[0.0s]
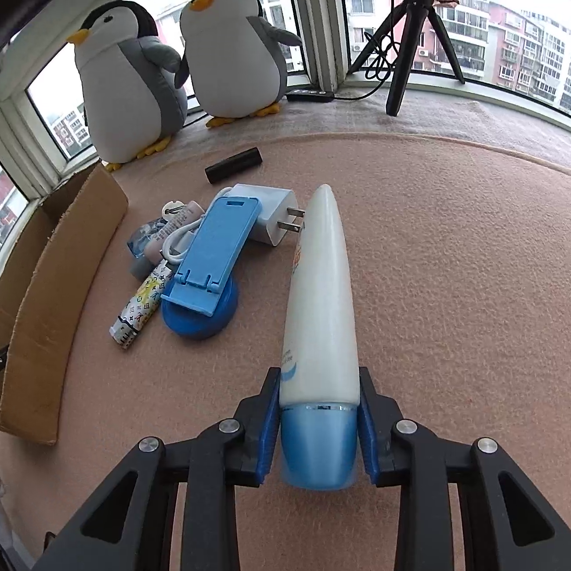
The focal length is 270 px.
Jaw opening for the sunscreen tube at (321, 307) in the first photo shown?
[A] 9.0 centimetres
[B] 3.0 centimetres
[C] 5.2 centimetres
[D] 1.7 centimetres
[B] 3.0 centimetres

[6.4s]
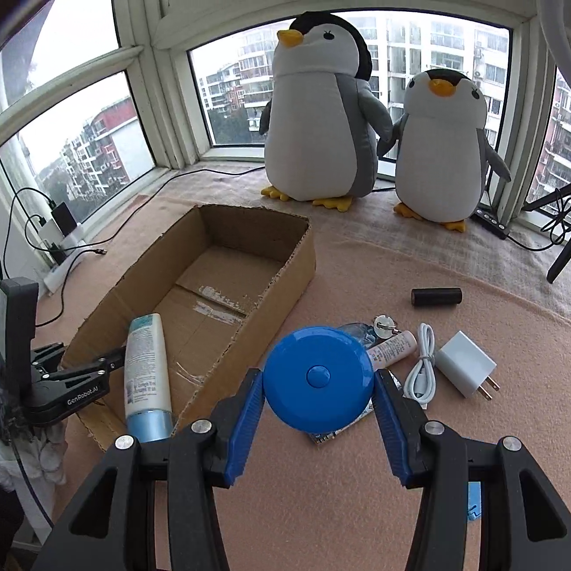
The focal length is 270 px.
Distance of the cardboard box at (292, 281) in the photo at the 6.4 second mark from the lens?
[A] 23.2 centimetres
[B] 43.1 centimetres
[A] 23.2 centimetres

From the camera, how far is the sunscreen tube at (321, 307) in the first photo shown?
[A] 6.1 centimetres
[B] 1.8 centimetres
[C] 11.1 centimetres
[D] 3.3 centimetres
[C] 11.1 centimetres

